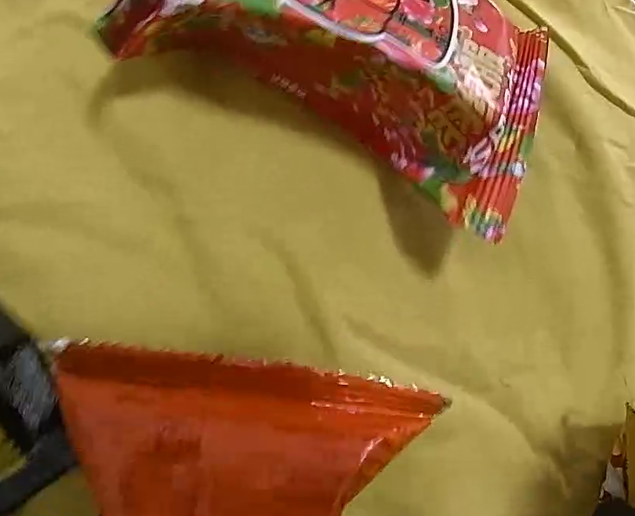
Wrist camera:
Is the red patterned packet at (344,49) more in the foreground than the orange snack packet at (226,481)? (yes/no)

No

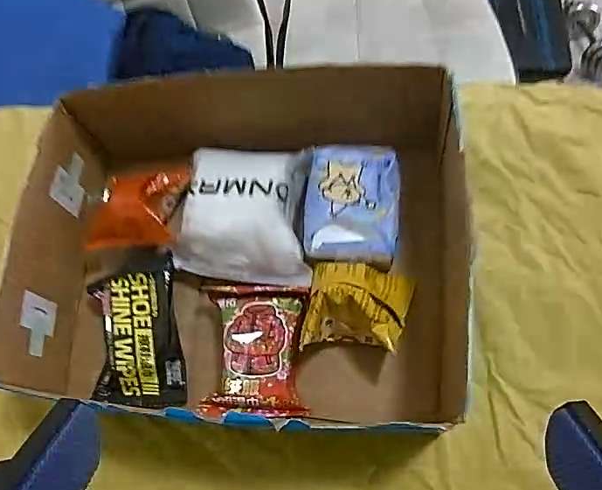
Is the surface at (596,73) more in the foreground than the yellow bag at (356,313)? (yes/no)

No

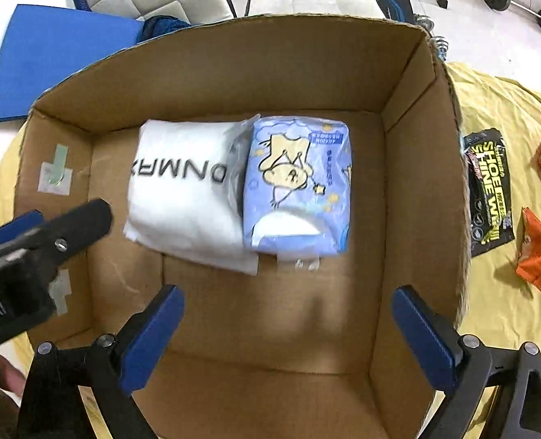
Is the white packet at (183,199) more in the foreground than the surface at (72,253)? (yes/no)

No

